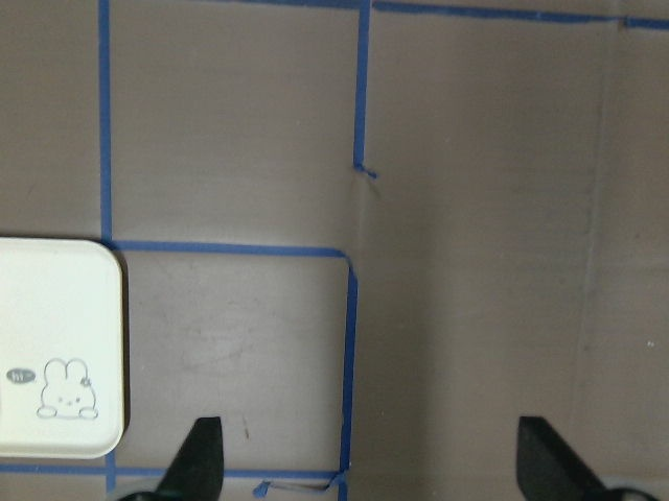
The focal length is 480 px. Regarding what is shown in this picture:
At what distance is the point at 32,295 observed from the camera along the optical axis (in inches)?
18.61

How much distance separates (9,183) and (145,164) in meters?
0.130

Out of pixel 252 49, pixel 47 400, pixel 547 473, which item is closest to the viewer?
pixel 547 473

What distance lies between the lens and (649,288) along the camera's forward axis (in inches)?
19.76

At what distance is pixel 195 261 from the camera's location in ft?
1.566

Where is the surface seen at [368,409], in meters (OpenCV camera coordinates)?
(0.033, 0.163, 0.503)

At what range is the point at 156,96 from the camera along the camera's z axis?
1.497 feet

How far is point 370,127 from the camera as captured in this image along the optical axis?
46.8 centimetres

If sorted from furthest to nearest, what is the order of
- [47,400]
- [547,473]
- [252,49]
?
[47,400] → [252,49] → [547,473]

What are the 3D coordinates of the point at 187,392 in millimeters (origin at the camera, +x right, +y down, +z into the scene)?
(-152, 143, 493)

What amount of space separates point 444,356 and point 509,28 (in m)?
0.329

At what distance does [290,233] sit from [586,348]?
1.086ft

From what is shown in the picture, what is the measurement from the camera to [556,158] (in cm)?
48.0

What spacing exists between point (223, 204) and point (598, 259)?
0.382 m

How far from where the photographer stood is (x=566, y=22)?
46.5 centimetres

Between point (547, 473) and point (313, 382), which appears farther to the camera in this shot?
point (313, 382)

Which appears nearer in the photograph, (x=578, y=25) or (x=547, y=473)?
(x=547, y=473)

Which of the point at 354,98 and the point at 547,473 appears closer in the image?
the point at 547,473

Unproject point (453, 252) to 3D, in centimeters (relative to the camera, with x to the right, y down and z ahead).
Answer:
(11.7, -0.1, 48.7)

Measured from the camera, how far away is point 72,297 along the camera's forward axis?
0.474 metres

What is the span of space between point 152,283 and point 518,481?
1.343 feet

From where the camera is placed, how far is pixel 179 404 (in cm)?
49.5

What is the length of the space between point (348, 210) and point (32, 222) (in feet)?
1.000
